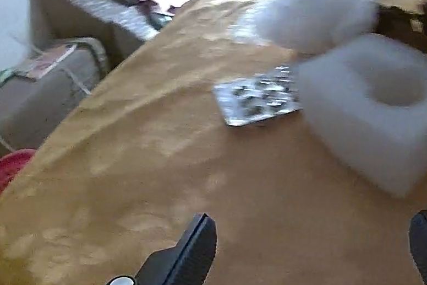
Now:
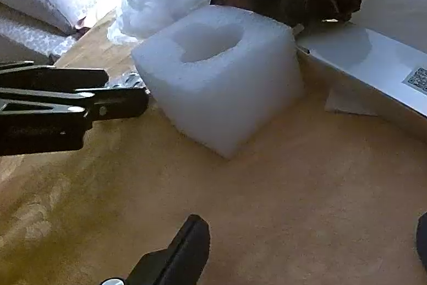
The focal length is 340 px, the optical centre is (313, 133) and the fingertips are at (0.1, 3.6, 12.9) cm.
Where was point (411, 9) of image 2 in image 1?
out of view
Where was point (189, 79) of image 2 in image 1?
[395, 126]
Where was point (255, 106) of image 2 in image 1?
out of view
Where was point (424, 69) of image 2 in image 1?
out of view
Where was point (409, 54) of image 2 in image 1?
out of view
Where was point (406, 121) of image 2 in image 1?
out of view
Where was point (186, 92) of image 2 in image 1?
[394, 140]
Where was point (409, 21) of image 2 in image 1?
out of view
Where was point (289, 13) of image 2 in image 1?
out of view
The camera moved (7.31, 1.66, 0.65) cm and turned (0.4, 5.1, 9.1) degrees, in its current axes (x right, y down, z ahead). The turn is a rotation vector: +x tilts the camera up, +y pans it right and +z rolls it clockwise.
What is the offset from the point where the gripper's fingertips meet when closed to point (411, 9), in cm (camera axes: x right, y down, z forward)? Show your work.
In image 1: out of view, so can't triangulate
Estimated depth: about 16.9 cm
Right of the camera: about 5.2 cm
Down from the camera: about -6.7 cm
Offset = (right, down, depth) - fingertips = (5.2, -6.7, 16.9) - (0.1, 3.6, 12.9) = (5.1, -10.3, 4.0) cm
Would the fingertips close on that exact spot? no
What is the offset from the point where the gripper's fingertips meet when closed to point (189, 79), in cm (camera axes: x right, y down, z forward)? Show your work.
In image 1: (395, 126)
Lens distortion: small
With the camera's turn undone = (395, 126) rotated by (-0.4, -5.1, -9.1) degrees = (362, 118)
Parallax in x = 362 - 189 = 173 px
Pixels from centre = 362 - 313 = 49 px
Depth = (focal length * move right - pixels from centre * move ahead) / parallax = (340 * 7.31 - 49 * 0.65) / 173 = (2485.4 - 31.85) / 173 = 2453.55 / 173 = 14.2 cm
Right of the camera: about -5.5 cm
Down from the camera: about -2.4 cm
Offset = (right, down, depth) - fingertips = (-5.5, -2.4, 14.2) - (0.1, 3.6, 12.9) = (-5.6, -6.0, 1.3) cm
Would the fingertips close on that exact spot? no
